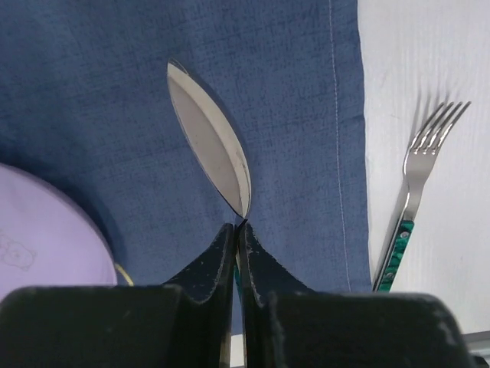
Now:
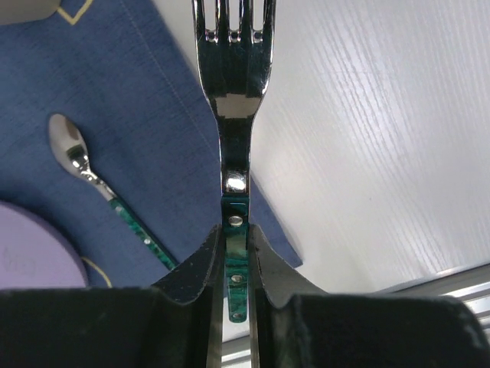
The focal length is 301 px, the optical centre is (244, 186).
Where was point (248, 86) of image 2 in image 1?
moved
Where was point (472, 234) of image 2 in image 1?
out of view
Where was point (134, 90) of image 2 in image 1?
[280, 83]
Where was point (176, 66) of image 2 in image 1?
[345, 72]
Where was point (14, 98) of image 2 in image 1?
[100, 39]
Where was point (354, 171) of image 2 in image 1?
[459, 229]
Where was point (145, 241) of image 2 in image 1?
hidden
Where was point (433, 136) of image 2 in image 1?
out of view
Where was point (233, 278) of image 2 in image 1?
moved
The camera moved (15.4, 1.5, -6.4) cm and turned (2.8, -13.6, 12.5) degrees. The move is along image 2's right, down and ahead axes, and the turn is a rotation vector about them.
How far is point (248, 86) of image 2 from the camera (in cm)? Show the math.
In image 1: it moved, so can't triangulate
Depth by eye ~ 11.0 cm
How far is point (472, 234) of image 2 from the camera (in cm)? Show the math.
In image 1: out of view, so can't triangulate
Depth by eye ~ 28.9 cm
